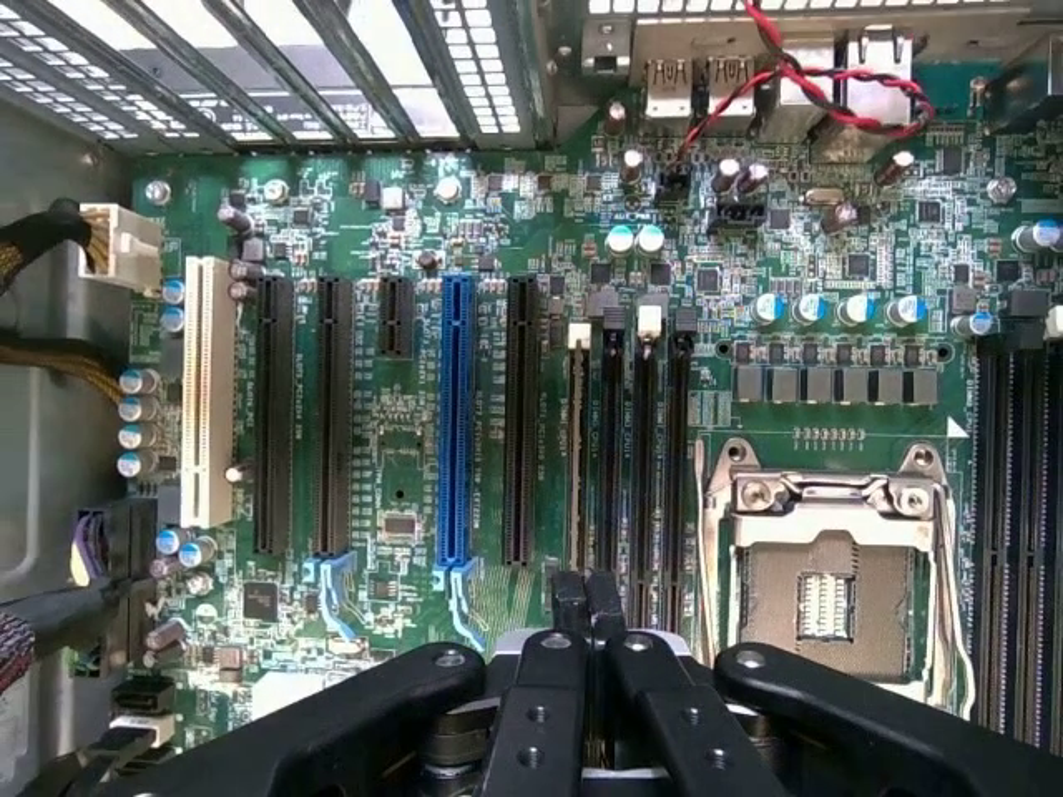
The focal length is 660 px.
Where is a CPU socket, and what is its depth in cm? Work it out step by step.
Location: (826, 581)
Edges: (705, 568), (954, 575)
Apparent span = sqrt((954 - 705)^2 + (575 - 568)^2) = 249 px
Actual span: about 7.3 cm
Distance = focal length * actual span / apparent span = 660 * 7.3 / 249 = 19.3 cm
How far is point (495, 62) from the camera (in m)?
0.15
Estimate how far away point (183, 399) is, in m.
0.20
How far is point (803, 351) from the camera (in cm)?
20.1
